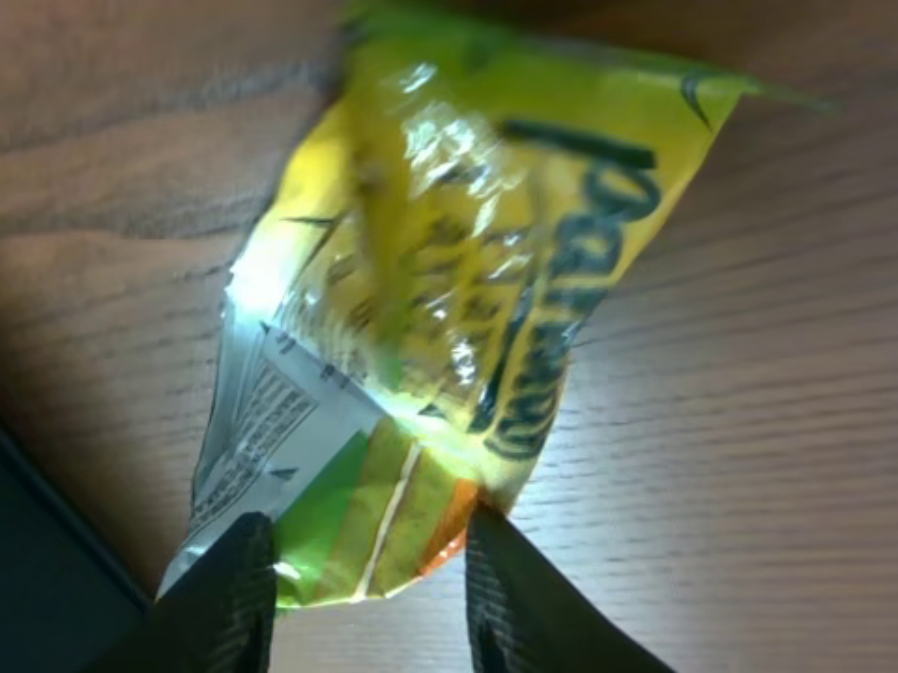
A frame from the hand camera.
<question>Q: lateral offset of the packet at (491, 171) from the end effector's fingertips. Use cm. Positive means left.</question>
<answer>-1.6</answer>
